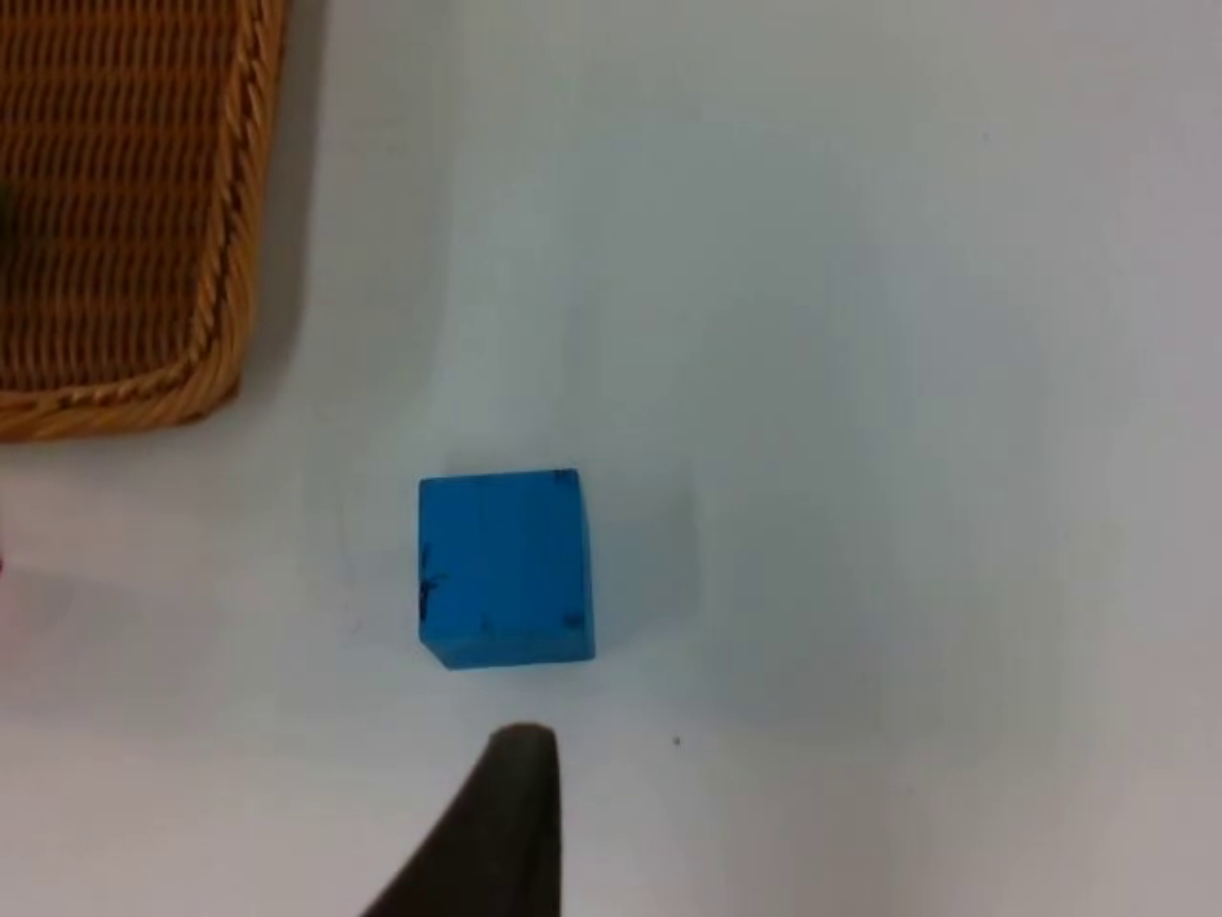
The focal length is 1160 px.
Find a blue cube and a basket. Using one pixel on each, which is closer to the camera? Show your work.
Blue cube: at (506, 568), depth ≈ 34.2 cm
Basket: at (115, 211), depth ≈ 43.2 cm
Comparison: 34.2 < 43.2
Closer: blue cube
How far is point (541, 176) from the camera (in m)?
0.445
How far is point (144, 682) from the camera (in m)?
0.386
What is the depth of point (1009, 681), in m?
0.373
